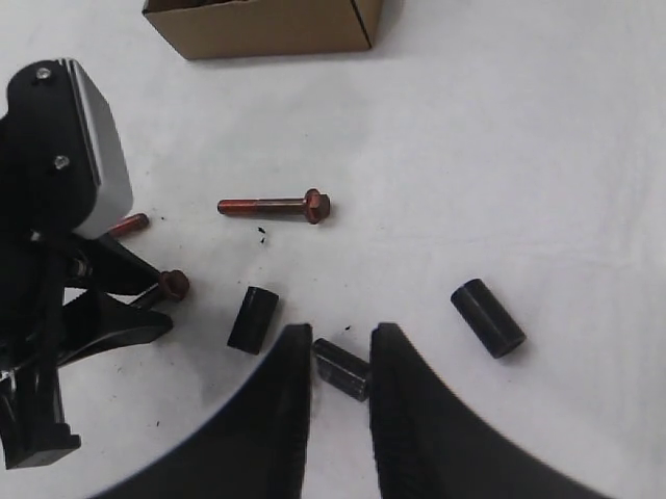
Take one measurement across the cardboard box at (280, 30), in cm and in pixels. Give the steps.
Real span ≈ 15.3 cm
Edge pixels: (155, 30), (377, 30)
Span in pixels = 377 - 155 = 222 px
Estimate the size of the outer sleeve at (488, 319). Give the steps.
Real span ≈ 3.6 cm
Edge pixels: (461, 286), (513, 350)
Span in pixels = sqrt((513 - 461)^2 + (350 - 286)^2) = 82 px
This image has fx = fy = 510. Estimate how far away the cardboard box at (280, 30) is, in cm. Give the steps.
Distance from the camera = focal length * real span / span in pixels = 510 * 15.3 / 222 = 35.1 cm
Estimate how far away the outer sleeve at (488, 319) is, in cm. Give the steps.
Distance from the camera = focal length * real span / span in pixels = 510 * 3.6 / 82 = 22.4 cm
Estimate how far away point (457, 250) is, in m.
0.26
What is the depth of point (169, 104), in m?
0.36
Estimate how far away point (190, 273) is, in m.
0.31
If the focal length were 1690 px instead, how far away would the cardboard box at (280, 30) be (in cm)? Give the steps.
Distance from the camera = focal length * real span / span in pixels = 1690 * 15.3 / 222 = 116.5 cm
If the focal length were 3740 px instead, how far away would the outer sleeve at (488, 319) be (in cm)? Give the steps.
Distance from the camera = focal length * real span / span in pixels = 3740 * 3.6 / 82 = 164.2 cm
